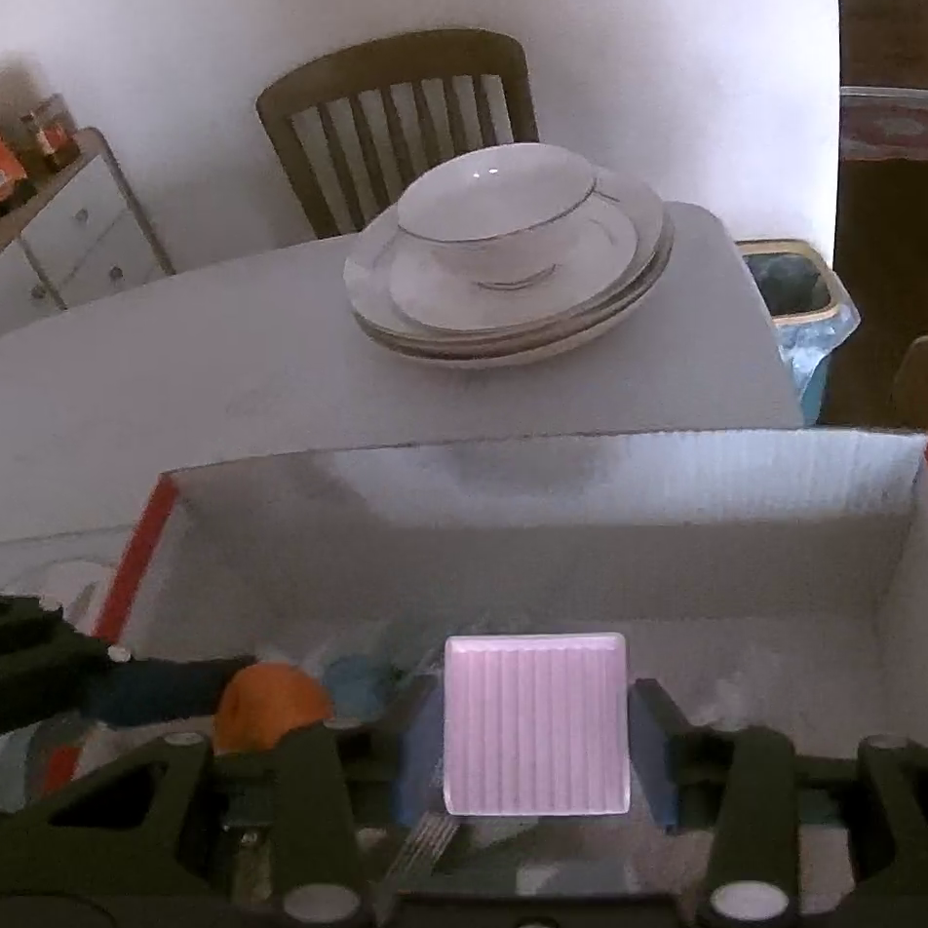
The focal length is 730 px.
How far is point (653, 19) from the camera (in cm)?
90.9
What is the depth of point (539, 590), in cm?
29.3
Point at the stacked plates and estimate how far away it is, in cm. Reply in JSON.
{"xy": [506, 308], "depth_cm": 40.6}
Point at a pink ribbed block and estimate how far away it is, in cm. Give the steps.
Pixel: (537, 725)
Edges: (535, 634), (537, 816)
Size in pixels = √((537 - 535)² + (816 - 634)²) = 182 px
Real size ≈ 3.8 cm
Depth = focal length · real size / size in pixels = 730 · 3.8 / 182 = 15.2 cm
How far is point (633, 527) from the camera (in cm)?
25.5
